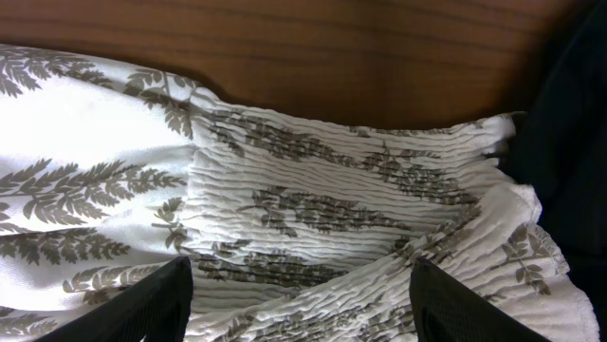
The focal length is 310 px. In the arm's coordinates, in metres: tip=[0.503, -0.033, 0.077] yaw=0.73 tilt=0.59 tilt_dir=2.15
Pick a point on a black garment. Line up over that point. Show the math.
Black garment: pixel (557, 158)
Spot straight below the gripper: (287, 254)
Error right in the image ≈ 0.153 m
Error up in the image ≈ 0.054 m
Image right, in the arm's axes = (cos(yaw), sin(yaw)) = (cos(0.73), sin(0.73)) = (0.745, 0.667)
Image up, in the arm's axes = (-sin(yaw), cos(yaw)) = (-0.667, 0.745)
Move = error right × image right + error up × image up = 0.153 × (0.745, 0.667) + 0.054 × (-0.667, 0.745) = (0.078, 0.142) m
New position = tip + move = (0.503, -0.033) + (0.078, 0.142) = (0.581, 0.109) m
Length of the move = √(0.078² + 0.142²) = 0.162 m
Lined up already (within 0.02 m)? 0.162 ≥ 0.02, so no
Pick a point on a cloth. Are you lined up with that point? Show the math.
Cloth: pixel (155, 172)
Spot straight below the gripper: (287, 254)
Error right in the image ≈ -0.067 m
Error up in the image ≈ 0.041 m
Image right, in the arm's axes = (cos(yaw), sin(yaw)) = (cos(0.73), sin(0.73)) = (0.745, 0.667)
Image up, in the arm's axes = (-sin(yaw), cos(yaw)) = (-0.667, 0.745)
Move = error right × image right + error up × image up = -0.067 × (0.745, 0.667) + 0.041 × (-0.667, 0.745) = (-0.077, -0.014) m
New position = tip + move = (0.503, -0.033) + (-0.077, -0.014) = (0.426, -0.047) m
Length of the move = √((-0.077)² + (-0.014)²) = 0.078 m
Lined up (within 0.02 m)? 0.078 ≥ 0.02, so no
